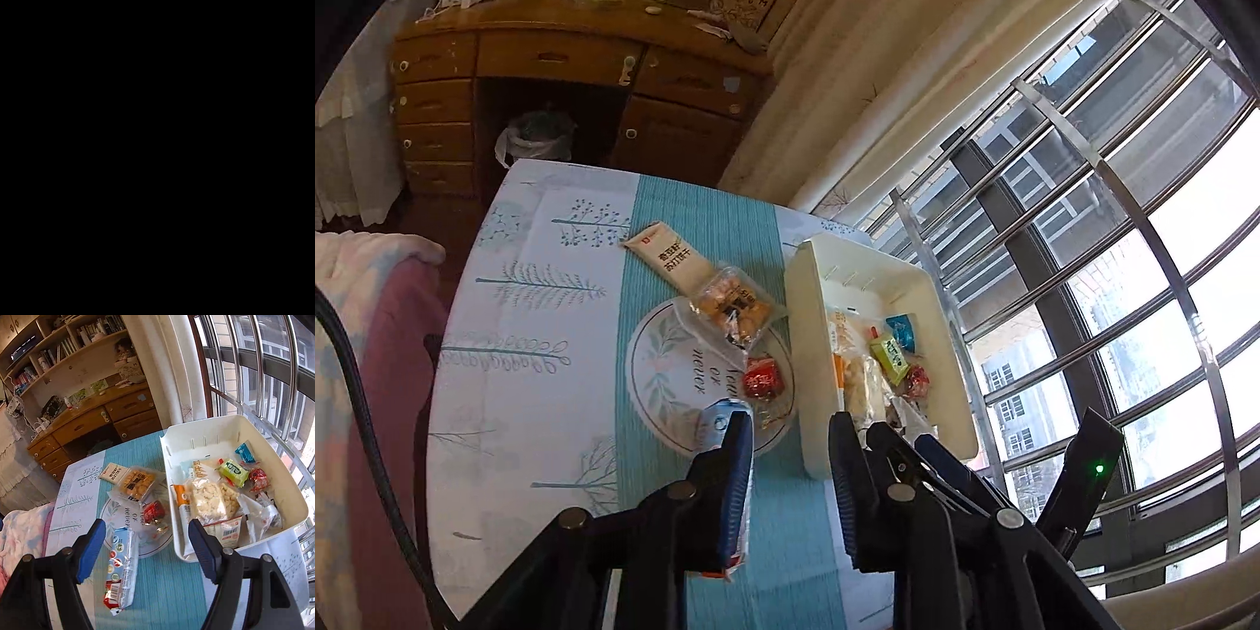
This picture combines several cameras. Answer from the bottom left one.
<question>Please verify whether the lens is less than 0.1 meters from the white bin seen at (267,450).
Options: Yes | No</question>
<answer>No</answer>
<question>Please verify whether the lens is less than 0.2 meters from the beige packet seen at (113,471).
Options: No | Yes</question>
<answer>No</answer>
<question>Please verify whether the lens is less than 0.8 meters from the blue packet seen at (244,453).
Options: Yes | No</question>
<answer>Yes</answer>
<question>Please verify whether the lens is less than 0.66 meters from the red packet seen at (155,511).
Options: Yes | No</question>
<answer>Yes</answer>
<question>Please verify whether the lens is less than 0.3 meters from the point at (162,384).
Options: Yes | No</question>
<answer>No</answer>
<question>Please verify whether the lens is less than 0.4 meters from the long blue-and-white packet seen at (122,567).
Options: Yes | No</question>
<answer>Yes</answer>
